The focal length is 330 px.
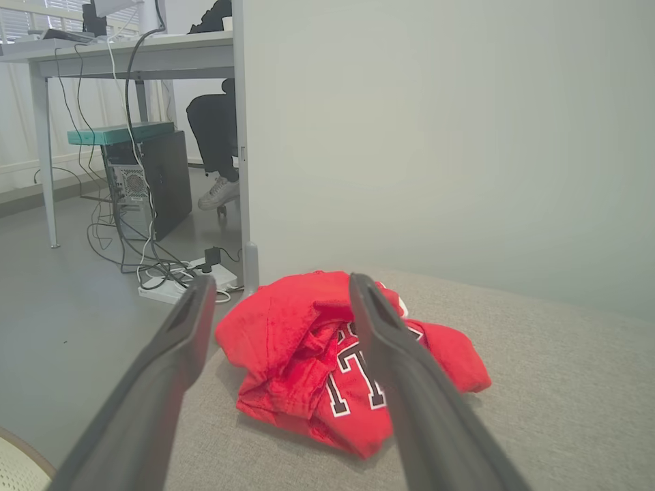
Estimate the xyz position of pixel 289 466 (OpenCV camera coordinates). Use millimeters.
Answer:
(-28, 167, 241)

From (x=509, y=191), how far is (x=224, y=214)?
1.537 meters

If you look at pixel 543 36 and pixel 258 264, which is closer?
pixel 543 36

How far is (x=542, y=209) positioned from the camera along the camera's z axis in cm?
70.5

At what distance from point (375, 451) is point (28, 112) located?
2.649m

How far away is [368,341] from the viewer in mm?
85

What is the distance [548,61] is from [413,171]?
28.6cm

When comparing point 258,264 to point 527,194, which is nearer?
point 527,194

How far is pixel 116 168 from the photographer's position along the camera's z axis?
53.35 inches

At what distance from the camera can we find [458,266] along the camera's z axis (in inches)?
31.34

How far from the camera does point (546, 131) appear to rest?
0.661 meters

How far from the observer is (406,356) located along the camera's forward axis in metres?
0.074

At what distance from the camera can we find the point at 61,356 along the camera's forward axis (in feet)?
2.626

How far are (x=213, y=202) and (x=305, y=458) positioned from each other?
5.516 feet

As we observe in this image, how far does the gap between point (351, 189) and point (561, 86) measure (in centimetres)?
41.9

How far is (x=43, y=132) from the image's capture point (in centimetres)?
121.2

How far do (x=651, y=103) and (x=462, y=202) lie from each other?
1.078 feet

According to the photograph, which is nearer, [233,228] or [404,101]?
[404,101]

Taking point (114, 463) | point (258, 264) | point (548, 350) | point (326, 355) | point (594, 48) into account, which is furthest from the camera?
point (258, 264)

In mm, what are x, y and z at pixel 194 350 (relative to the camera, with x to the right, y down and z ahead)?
(-32, 25, 76)

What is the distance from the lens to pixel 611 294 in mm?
719

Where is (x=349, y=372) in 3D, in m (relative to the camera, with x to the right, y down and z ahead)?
(0.018, 0.105, 0.276)

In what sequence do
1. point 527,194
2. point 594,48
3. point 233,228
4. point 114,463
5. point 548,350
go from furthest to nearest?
point 233,228 → point 527,194 → point 594,48 → point 548,350 → point 114,463
